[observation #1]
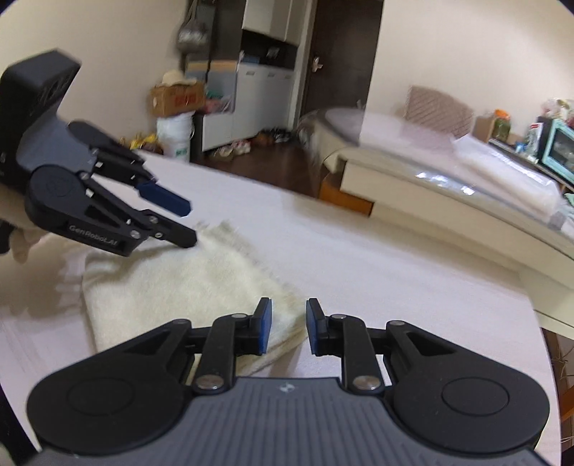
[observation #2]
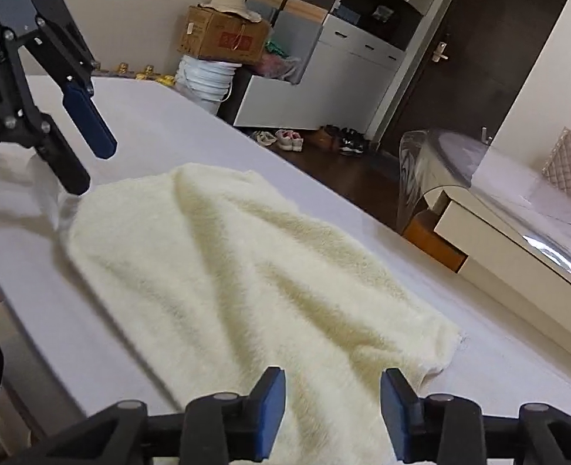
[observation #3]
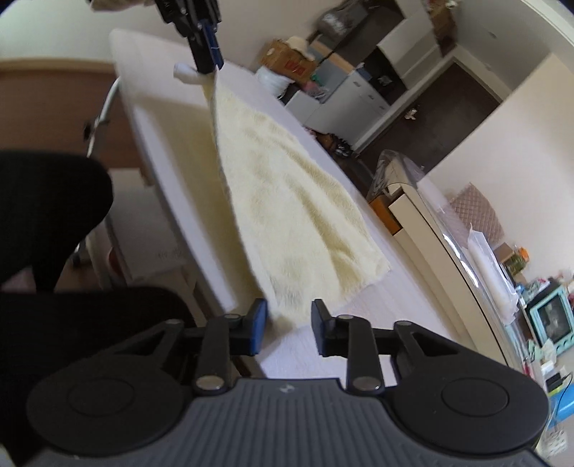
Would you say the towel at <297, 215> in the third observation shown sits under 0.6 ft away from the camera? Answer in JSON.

{"result": false}

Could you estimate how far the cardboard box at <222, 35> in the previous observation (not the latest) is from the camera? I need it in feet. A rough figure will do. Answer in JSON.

{"result_ft": 7}

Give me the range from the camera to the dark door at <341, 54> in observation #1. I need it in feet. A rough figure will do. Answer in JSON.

{"result_ft": 9}

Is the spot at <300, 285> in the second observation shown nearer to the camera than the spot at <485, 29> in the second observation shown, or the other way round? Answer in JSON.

{"result": "spot at <300, 285> in the second observation shown"}

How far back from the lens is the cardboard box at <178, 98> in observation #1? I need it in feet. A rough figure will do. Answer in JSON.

{"result_ft": 5}

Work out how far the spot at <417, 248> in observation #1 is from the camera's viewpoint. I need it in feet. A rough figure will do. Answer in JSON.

{"result_ft": 1}

